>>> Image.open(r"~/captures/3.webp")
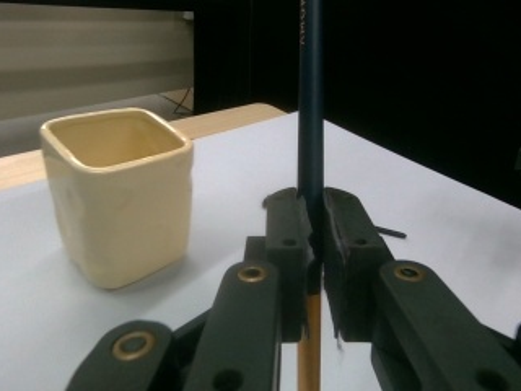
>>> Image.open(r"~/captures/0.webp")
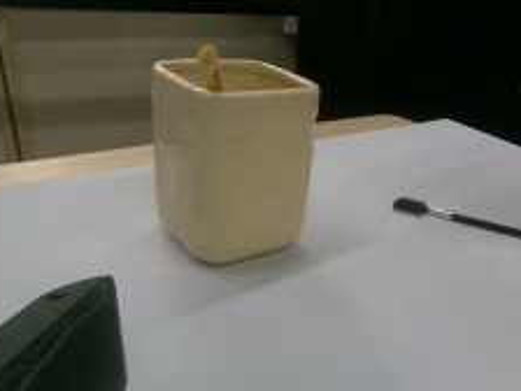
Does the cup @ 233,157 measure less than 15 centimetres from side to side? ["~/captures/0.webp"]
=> Yes
